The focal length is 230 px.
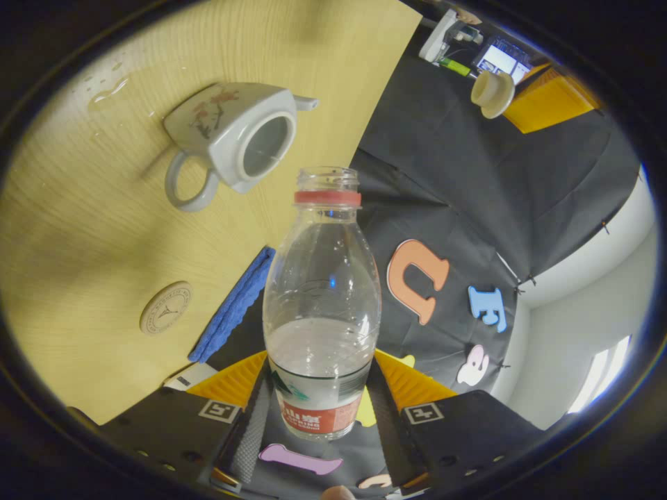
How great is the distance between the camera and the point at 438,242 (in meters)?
0.975

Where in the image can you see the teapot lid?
[492, 93]

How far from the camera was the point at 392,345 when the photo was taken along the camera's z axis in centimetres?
70.9

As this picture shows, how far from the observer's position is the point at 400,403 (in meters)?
0.070

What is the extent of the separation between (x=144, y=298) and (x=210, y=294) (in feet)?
0.676

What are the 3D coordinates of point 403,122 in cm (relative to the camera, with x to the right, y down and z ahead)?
(31.3, -63.8, 80.1)

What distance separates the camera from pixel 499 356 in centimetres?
92.2

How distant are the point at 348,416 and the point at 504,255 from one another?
60.08 inches

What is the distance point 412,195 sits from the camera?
3.422 ft

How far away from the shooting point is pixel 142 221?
14.4 cm

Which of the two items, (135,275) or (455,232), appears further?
(455,232)

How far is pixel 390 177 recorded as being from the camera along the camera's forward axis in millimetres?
1041

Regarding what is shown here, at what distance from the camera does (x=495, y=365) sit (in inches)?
35.05

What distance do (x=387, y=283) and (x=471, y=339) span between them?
0.611 metres

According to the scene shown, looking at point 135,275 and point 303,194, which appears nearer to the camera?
point 303,194

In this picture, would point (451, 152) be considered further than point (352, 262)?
Yes

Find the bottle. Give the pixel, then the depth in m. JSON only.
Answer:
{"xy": [322, 292], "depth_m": 0.089}

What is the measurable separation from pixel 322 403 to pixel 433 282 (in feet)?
2.984

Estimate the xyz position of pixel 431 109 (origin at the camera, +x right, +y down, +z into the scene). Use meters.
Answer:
(0.393, -0.634, 0.653)

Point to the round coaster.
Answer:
[165, 307]
